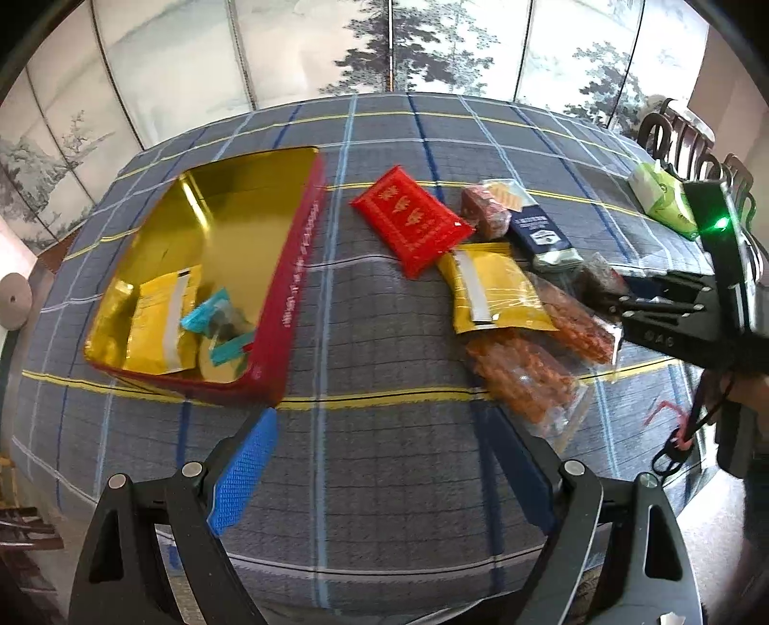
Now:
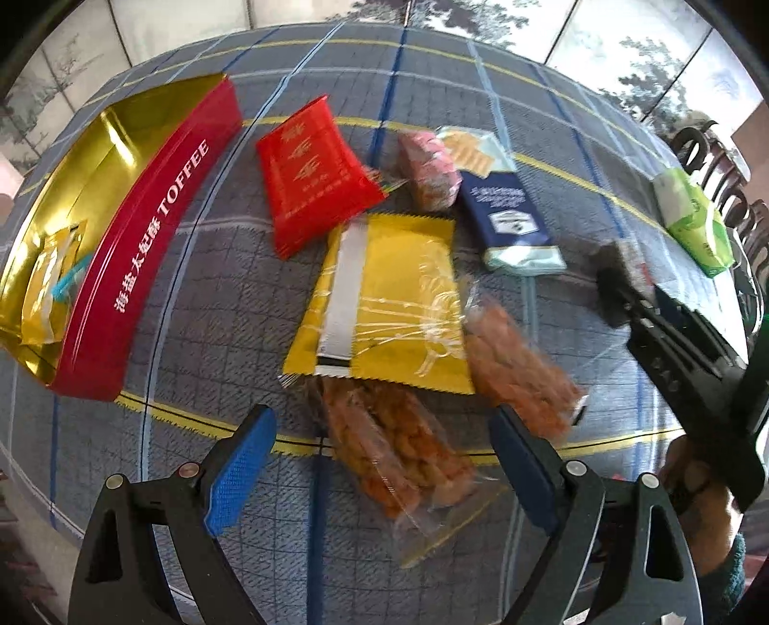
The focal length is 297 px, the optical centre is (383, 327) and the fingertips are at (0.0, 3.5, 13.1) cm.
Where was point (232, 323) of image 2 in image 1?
[394, 322]
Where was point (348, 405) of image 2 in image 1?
[494, 352]
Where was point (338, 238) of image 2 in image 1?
[452, 259]
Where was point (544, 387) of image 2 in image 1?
[593, 331]
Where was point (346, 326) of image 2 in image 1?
[482, 303]
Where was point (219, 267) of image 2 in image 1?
[368, 288]
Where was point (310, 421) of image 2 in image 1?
[466, 376]
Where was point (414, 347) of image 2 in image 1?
[521, 310]
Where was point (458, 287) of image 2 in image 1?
[528, 278]
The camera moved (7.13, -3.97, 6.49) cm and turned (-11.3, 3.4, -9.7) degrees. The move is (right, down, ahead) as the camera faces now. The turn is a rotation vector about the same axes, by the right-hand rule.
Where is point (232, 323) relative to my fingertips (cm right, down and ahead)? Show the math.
Match in image 1: (394, 322)
Lens distortion: too large to triangulate
Estimated depth ≈ 13.5 cm
Right of the camera ≈ -7.6 cm
Down from the camera ≈ -0.2 cm
From the fingertips = (right, down, depth) - fingertips = (-7.6, -0.2, 13.5) - (0.0, 3.5, 13.1) = (-7.6, -3.7, 0.4) cm
Between the fingers? no
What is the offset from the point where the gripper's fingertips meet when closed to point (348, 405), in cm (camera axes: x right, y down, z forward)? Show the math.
Match in image 1: (494, 352)
Lens distortion: too large to triangulate
Estimated depth ≈ 11.4 cm
Right of the camera = (x - centre x) × depth / focal length = (348 - 383) × 11.4 / 297 = -1.3 cm
Down from the camera = (y - centre y) × depth / focal length = (405 - 327) × 11.4 / 297 = 3.0 cm
From the fingertips = (right, down, depth) - fingertips = (-1.3, 3.0, 11.4) - (0.0, 3.5, 13.1) = (-1.3, -0.5, -1.7) cm
Between the fingers? yes
